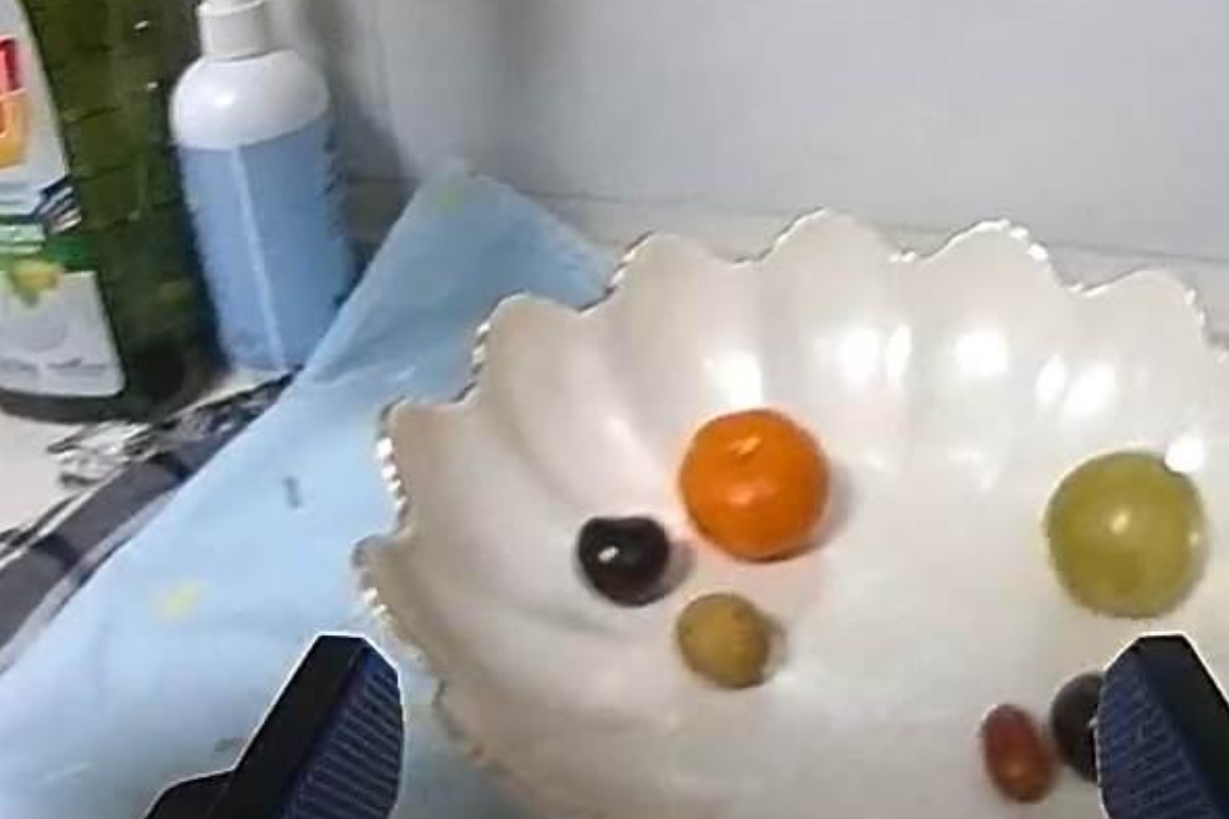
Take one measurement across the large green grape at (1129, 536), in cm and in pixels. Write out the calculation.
Actual span ≈ 4.8 cm
Opposite edges: (1044, 536), (1207, 536)
Span in pixels = 1207 − 1044 = 163 px
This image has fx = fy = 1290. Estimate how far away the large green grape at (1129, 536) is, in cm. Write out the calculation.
Depth = focal length × actual span ÷ span in pixels = 1290 × 4.8 ÷ 163 = 38.0 cm
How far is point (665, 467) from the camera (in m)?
0.423
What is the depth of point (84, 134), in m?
0.407
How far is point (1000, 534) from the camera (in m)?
0.402
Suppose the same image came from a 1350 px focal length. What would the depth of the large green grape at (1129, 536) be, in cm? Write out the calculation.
Depth = focal length × actual span ÷ span in pixels = 1350 × 4.8 ÷ 163 = 39.8 cm
